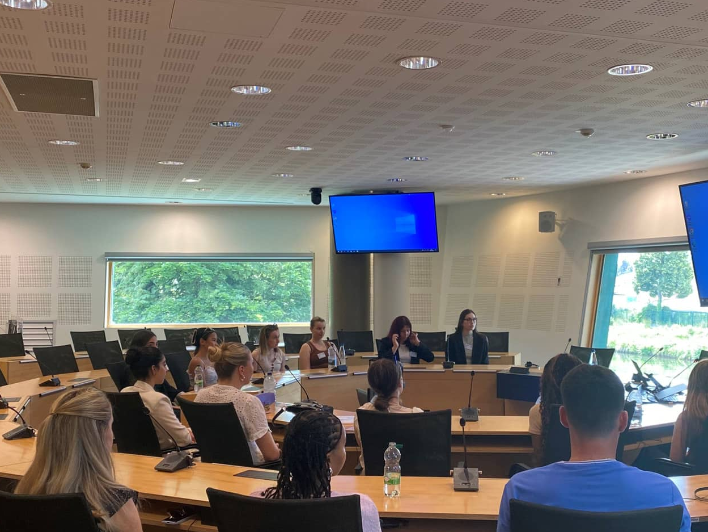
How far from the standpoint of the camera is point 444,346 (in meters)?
10.2

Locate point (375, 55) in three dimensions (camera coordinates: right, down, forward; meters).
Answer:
(0.13, -1.26, 4.65)

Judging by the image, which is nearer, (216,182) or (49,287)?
(216,182)

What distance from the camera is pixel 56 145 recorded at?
7.73 m

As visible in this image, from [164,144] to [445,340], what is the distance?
4.54 meters

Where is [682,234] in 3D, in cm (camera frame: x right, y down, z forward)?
(401, -39, 930)

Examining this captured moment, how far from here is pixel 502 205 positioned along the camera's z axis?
12649 millimetres

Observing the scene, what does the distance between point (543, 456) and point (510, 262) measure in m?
8.16

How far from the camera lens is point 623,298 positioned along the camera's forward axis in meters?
10.9

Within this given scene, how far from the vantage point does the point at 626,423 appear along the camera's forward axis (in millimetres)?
2463

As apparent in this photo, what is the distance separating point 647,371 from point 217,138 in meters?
6.80

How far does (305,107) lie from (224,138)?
1551 millimetres

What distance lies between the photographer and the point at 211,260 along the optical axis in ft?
47.9

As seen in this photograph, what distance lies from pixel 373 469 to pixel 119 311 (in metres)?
11.1

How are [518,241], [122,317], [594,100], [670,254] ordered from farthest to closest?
[122,317] → [518,241] → [670,254] → [594,100]

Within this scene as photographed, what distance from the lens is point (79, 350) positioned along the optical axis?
37.0ft

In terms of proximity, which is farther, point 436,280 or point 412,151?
point 436,280

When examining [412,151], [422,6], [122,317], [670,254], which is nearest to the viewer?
[422,6]

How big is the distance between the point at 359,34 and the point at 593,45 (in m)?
1.35

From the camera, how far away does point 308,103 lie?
5891mm

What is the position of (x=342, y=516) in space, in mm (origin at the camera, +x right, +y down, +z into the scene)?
(-32, 732, 2304)

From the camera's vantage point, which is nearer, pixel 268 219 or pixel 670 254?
pixel 670 254

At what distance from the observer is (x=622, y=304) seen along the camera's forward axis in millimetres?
10890
